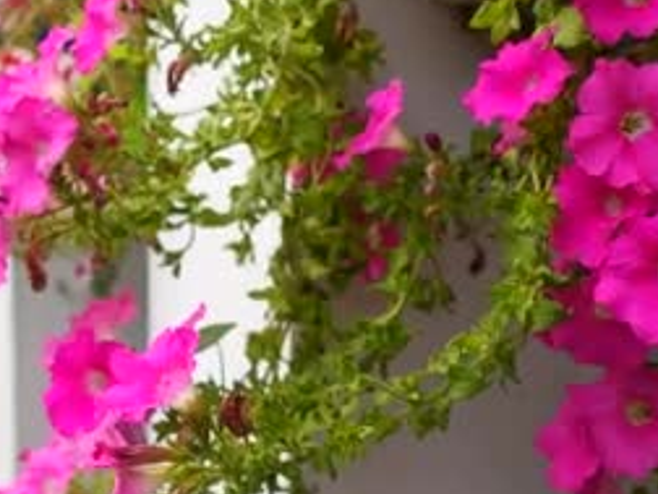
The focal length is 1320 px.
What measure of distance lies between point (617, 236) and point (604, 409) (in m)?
0.15

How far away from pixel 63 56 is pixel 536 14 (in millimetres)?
460

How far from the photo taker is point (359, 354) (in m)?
1.00

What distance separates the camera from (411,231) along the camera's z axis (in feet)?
3.32

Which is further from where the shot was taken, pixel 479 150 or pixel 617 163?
pixel 479 150

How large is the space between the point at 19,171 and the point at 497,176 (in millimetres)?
369

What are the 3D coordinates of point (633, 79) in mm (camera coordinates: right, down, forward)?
(192, -106, 843)

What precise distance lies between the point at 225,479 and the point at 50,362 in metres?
0.17

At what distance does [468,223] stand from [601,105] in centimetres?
23

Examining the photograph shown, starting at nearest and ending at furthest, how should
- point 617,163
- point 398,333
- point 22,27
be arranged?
point 617,163 < point 398,333 < point 22,27

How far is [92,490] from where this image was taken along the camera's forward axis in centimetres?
179

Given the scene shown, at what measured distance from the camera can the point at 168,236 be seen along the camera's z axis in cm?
171

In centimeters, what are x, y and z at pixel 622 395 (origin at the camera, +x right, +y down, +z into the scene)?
(20, 10, 93)

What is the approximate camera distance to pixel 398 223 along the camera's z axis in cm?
103

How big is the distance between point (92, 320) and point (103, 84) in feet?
0.69

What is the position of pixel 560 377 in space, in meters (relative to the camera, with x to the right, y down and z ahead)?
(0.20, 0.11, 1.13)

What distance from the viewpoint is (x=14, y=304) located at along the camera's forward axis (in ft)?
9.61

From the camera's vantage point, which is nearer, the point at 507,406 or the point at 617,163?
the point at 617,163

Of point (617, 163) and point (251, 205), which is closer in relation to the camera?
point (617, 163)

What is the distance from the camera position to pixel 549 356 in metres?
1.13

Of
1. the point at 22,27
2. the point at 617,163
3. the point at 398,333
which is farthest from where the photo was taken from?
the point at 22,27

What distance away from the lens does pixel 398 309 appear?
0.98 metres

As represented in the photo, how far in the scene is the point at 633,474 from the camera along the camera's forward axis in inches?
36.3
